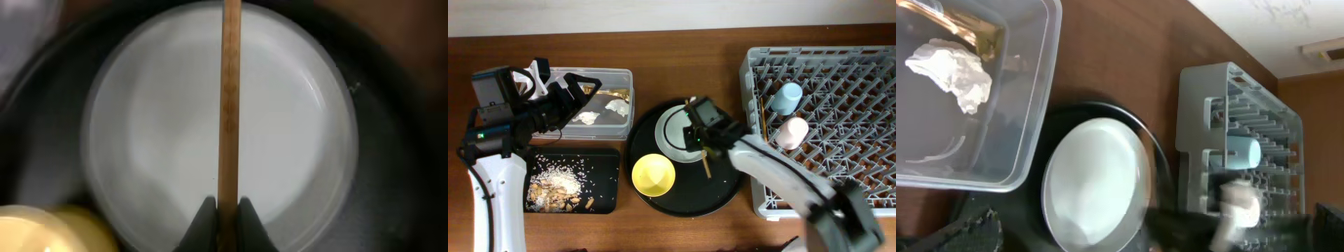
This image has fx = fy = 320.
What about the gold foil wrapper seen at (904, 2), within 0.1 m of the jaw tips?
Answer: no
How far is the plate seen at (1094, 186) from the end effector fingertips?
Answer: 0.364 m
